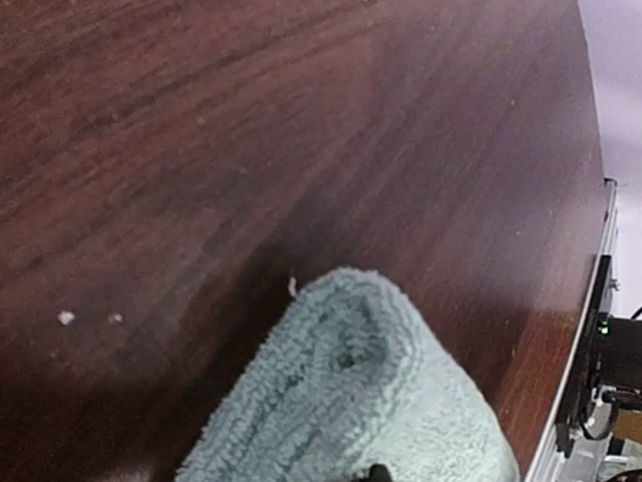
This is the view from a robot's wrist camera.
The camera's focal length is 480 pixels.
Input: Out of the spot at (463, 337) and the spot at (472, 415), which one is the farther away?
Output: The spot at (463, 337).
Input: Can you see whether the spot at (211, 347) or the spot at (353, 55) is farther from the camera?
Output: The spot at (353, 55).
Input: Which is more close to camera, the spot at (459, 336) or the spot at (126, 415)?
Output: The spot at (126, 415).
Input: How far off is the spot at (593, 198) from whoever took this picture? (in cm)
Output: Approx. 38.2 cm.
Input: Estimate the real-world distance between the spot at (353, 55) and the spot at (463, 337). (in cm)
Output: Approx. 10.9 cm.
